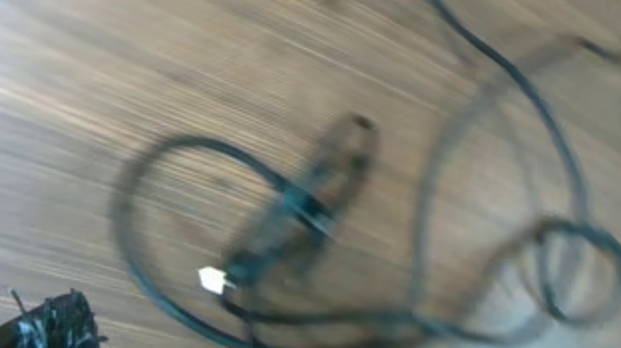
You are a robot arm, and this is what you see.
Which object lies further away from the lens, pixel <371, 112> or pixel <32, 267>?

pixel <371, 112>

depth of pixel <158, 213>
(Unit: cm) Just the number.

38

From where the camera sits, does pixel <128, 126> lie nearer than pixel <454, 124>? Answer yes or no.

Yes.

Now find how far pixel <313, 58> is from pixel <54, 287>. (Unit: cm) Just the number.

19

